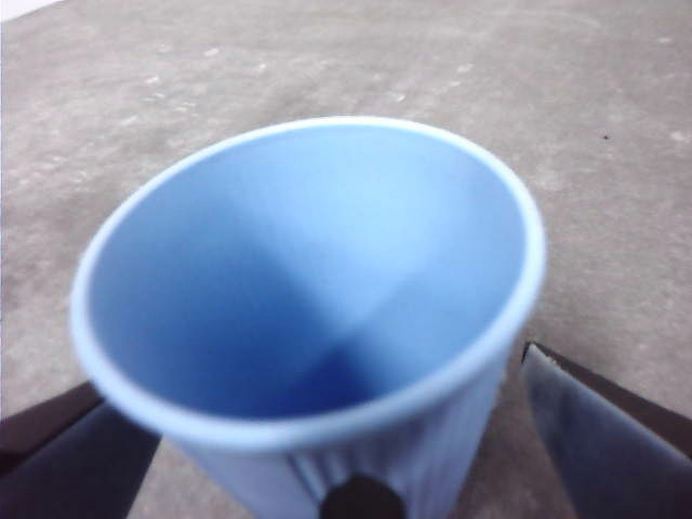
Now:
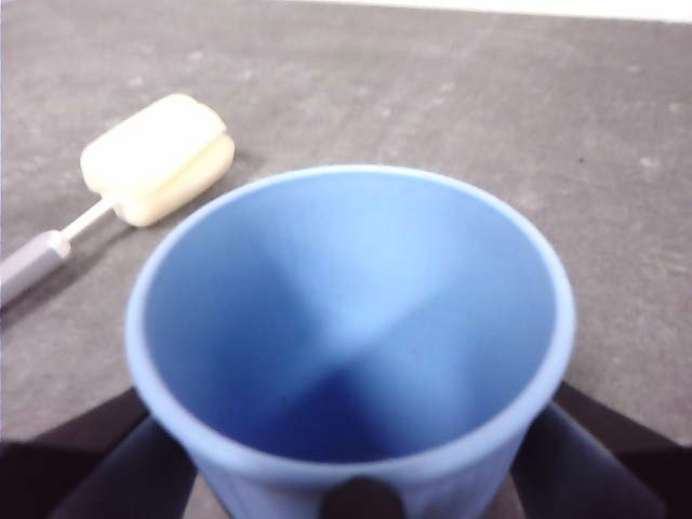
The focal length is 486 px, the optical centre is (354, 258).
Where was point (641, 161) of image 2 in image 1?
[672, 135]
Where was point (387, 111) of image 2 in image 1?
[401, 97]
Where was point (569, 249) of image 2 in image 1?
[591, 230]
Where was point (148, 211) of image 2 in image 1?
hidden
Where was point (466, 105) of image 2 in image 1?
[484, 86]
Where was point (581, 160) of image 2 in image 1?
[605, 137]
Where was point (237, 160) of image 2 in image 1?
hidden
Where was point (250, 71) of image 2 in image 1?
[264, 64]
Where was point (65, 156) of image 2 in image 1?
[82, 155]
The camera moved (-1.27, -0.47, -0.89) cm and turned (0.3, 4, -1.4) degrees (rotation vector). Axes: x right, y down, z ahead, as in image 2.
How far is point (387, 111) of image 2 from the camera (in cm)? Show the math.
Same point in image 1: (401, 97)
Lens distortion: small
Corrected for the turn = (401, 97) rotated by (-0.3, -4, 1.4) degrees = (371, 101)
Shift in x = 371 - 387 = -16 px
Pixels from centre = 371 - 354 = 17 px
Depth = (focal length * move right - pixels from centre * move ahead) / shift = (486 * (-1.27) - 17 * (-0.89)) / (-16) = (-617.22 - (-15.13)) / (-16) = -602.09 / (-16) = 37.6 cm
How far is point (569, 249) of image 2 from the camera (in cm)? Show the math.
Same point in image 1: (591, 230)
Lens distortion: small
Corrected for the turn = (591, 230) rotated by (-0.3, -4, 1.4) degrees = (551, 239)
Shift in x = 551 - 569 = -18 px
Pixels from centre = 551 - 354 = 197 px
Depth = (focal length * move right - pixels from centre * move ahead) / shift = (486 * (-1.27) - 197 * (-0.89)) / (-18) = (-617.22 - (-175.33)) / (-18) = -441.89 / (-18) = 24.5 cm
